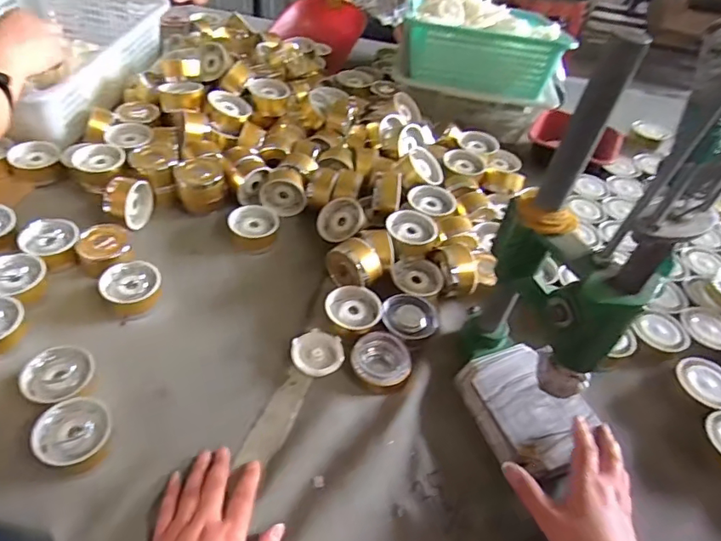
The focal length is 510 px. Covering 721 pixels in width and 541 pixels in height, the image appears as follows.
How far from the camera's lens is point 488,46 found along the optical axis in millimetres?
886

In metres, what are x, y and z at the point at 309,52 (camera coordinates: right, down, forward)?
(-0.110, -0.470, 1.086)

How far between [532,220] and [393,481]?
29.1 centimetres

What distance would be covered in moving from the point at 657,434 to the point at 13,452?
67.7 cm

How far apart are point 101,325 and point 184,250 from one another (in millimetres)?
155

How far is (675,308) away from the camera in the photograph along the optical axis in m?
0.710

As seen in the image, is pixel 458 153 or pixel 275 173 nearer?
pixel 275 173

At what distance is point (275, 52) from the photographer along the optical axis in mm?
955

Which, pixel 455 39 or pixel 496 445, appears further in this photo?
pixel 455 39

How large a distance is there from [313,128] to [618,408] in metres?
0.622

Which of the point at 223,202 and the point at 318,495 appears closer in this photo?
the point at 318,495

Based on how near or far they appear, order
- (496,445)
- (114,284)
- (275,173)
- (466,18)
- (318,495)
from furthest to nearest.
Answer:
(466,18), (275,173), (114,284), (496,445), (318,495)

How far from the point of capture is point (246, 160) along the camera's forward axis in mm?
771

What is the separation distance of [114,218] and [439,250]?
450 mm

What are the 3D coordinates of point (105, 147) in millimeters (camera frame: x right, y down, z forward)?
(-378, -182, 731)

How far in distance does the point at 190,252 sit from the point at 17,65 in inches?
12.83

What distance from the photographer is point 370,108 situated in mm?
944

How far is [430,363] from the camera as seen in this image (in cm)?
62.3

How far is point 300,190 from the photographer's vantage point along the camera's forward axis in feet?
2.471

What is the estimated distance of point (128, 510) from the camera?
1.480ft

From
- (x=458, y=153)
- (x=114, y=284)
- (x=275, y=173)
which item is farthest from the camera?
(x=458, y=153)

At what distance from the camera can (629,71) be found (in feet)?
1.270

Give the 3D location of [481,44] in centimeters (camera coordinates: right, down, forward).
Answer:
(20.7, -38.8, 88.2)
